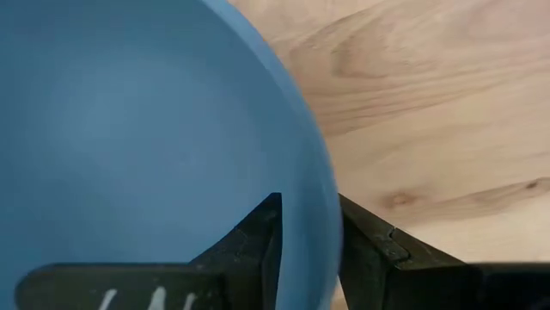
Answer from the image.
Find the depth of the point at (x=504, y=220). Depth: 13.5 cm.
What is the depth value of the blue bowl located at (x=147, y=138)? I'd say 13.9 cm.
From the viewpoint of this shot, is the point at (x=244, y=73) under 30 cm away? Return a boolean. True
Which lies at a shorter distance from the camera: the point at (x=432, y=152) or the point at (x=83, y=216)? The point at (x=432, y=152) is closer.
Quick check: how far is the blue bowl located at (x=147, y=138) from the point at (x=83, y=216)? 5.9 cm or so.
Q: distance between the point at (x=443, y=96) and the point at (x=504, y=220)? Approximately 7.0 cm.
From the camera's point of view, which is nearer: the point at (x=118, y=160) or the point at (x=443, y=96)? The point at (x=443, y=96) is closer.
